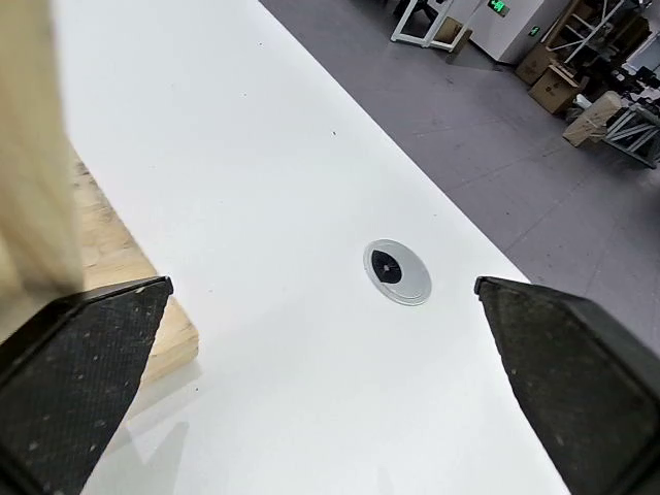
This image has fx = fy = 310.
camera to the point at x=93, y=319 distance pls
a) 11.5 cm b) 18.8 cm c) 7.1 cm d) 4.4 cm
c)
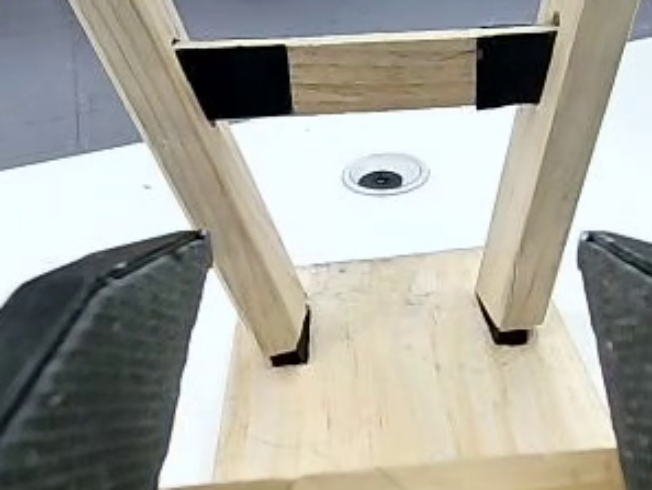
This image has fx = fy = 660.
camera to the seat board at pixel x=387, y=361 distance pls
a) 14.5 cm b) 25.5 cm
b)
